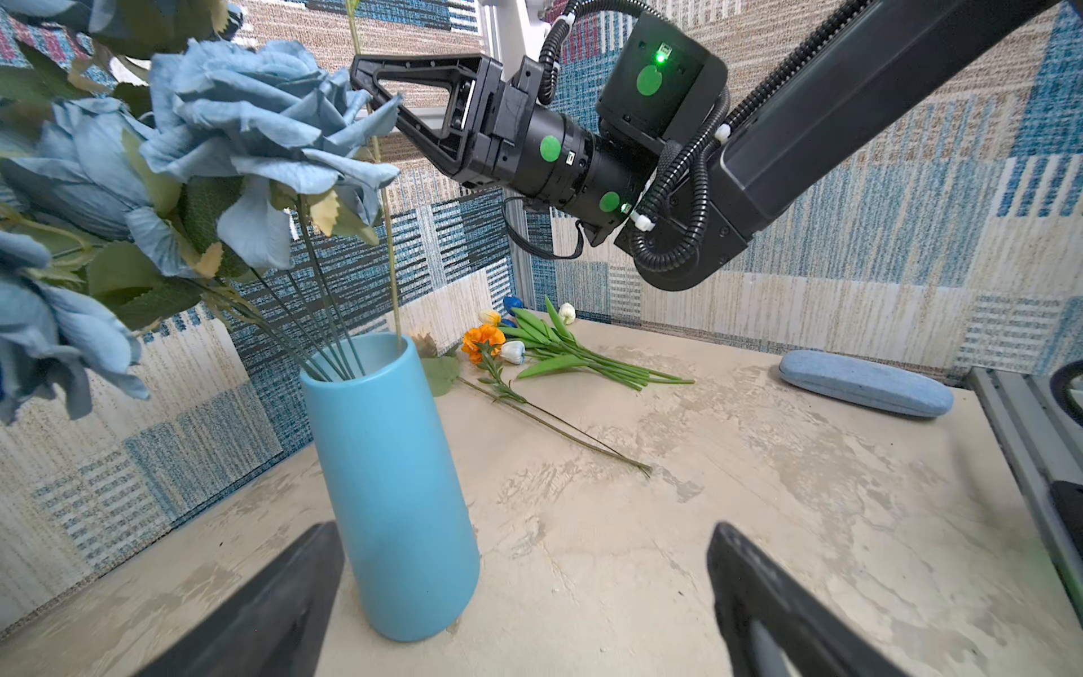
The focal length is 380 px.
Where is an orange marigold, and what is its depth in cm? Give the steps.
Position in the image: (487, 334)
Edges: (463, 351), (503, 334)
Size in the image = sqrt((503 - 463)^2 + (351 - 334)^2) = 43 px
Physical size ≈ 7.5 cm
Depth = focal length * physical size / size in the image = 380 * 7.5 / 43 = 66.3 cm
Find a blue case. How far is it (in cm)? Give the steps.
Position in the image: (859, 382)
Edges: (861, 404), (871, 361)
Size in the image = sqrt((871 - 861)^2 + (404 - 361)^2) = 44 px
Physical size ≈ 5.4 cm
Depth = focal length * physical size / size in the image = 380 * 5.4 / 44 = 46.6 cm
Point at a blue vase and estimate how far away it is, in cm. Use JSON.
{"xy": [378, 431], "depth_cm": 23.4}
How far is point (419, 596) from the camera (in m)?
0.280
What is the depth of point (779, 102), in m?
0.222
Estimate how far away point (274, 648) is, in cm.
7.1
